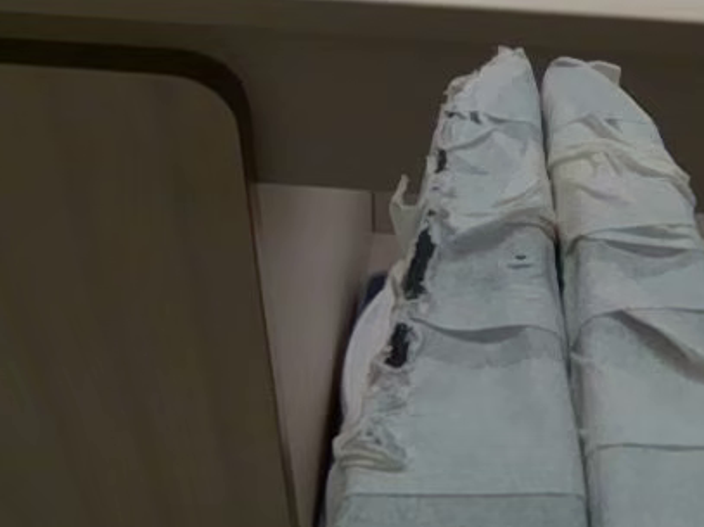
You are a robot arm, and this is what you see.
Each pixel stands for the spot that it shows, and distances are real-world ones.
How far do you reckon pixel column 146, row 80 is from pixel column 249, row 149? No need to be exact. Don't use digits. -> five centimetres
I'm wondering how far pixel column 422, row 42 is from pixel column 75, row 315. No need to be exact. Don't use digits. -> twenty-three centimetres
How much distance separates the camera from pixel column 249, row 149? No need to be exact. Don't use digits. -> forty-seven centimetres
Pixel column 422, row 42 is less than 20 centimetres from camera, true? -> nope
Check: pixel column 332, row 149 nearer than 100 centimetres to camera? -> yep
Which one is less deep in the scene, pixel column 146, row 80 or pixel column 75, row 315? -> pixel column 146, row 80
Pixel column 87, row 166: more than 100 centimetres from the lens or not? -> nope
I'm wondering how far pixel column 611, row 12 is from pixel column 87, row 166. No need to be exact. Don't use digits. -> twenty-two centimetres
